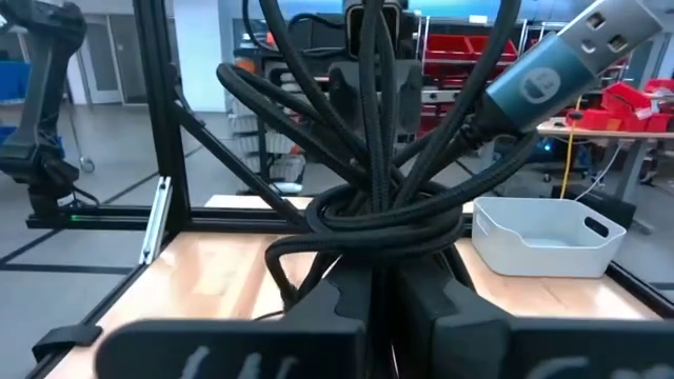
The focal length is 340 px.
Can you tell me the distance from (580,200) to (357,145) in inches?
119.02

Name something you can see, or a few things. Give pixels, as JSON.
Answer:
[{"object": "grey connector", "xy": [574, 57]}]

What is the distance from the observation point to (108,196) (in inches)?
107.99

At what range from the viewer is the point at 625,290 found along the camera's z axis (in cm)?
48.4

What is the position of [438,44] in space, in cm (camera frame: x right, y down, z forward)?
(111.1, -161.2, 374.3)

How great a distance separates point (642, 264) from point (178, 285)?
2.559m

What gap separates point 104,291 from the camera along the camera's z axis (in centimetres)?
167.3

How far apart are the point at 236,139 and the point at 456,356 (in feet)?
8.493

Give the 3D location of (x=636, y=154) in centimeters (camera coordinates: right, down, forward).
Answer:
(223.8, -27.1, 252.3)

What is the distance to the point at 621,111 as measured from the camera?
216.1 centimetres

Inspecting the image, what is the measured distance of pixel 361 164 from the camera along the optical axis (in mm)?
99

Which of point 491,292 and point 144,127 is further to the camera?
point 144,127

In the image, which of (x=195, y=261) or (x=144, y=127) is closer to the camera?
(x=195, y=261)

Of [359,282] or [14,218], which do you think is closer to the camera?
[359,282]

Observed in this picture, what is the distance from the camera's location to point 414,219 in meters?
0.084

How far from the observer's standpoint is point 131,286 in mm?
466

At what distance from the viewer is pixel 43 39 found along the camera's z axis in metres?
0.566

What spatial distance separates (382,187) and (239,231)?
0.569 meters
